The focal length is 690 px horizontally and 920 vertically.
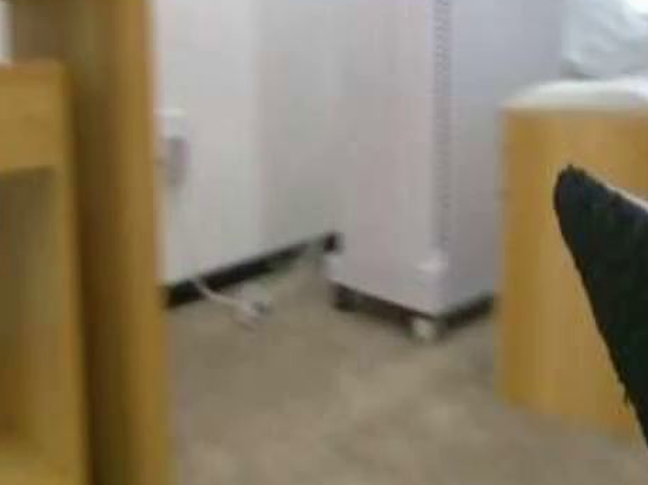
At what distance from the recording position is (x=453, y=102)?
1454mm

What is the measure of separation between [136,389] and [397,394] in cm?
57.9

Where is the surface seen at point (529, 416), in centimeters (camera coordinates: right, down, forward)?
(34.0, 21.9, 124.2)

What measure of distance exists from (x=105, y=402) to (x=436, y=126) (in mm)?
801

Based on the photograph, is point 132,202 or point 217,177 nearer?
point 132,202

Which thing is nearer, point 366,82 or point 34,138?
point 34,138

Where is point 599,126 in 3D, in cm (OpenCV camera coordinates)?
(42.1, -13.7, 113.9)

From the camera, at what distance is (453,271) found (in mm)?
1520

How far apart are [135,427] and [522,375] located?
2.277ft

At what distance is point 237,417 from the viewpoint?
1215mm

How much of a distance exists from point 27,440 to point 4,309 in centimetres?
13.6

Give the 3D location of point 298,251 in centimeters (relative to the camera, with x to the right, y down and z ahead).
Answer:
(-8.3, 1.9, 203.2)

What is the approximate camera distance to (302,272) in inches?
77.20

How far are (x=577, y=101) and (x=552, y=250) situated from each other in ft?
0.611

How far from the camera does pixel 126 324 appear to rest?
863 mm

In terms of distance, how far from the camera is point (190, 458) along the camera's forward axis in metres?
1.087

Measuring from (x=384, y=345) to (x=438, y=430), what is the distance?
0.328 metres

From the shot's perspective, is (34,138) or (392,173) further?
(392,173)

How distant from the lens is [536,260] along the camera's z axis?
121.9 cm

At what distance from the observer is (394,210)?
1.525 meters

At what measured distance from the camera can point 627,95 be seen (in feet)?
3.755
